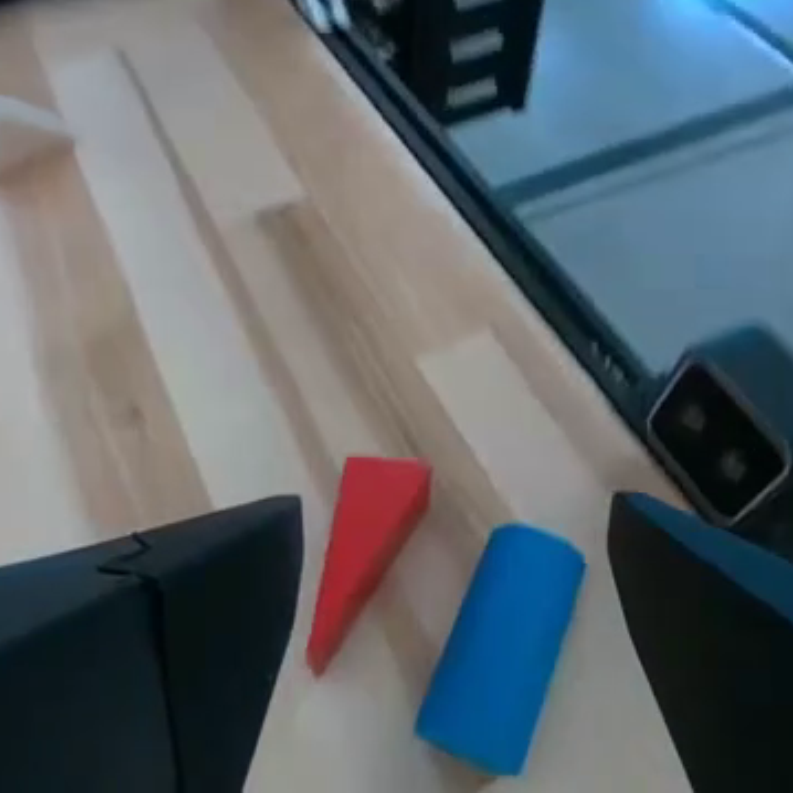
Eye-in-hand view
**With a horizontal ruler's zero at the left edge of the photo, which has the smaller reading, the blue cylinder at (x=500, y=646) or the red wedge at (x=363, y=548)?**
the red wedge

**Would the left-right distance between the blue cylinder at (x=500, y=646) and the red wedge at (x=363, y=548) start shrinking if the blue cylinder at (x=500, y=646) rolled toward the left of the picture?**
yes

